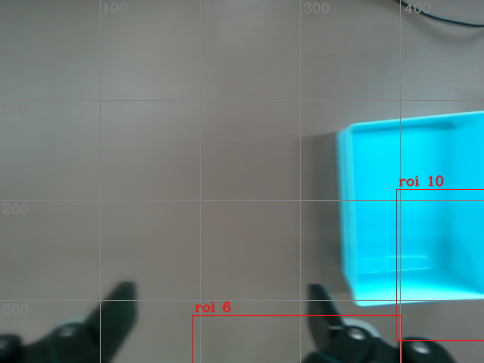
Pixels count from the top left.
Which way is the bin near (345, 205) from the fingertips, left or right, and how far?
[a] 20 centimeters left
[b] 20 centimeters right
[b] 20 centimeters right
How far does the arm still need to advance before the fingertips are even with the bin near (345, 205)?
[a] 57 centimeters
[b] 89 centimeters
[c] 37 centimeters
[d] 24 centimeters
[c] 37 centimeters
